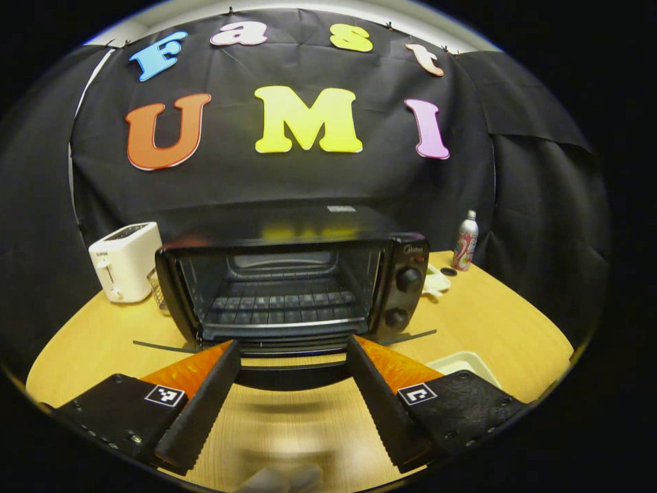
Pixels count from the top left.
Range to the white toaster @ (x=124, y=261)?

About 27.4 cm.

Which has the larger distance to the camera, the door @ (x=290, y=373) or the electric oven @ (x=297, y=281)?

The electric oven, it's more distant.

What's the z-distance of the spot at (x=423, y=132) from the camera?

63.7 cm or so.

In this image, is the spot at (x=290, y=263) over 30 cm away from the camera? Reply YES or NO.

YES.

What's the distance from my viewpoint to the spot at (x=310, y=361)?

Looks like 26.0 cm.

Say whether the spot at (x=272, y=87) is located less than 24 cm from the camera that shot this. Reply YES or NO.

NO.

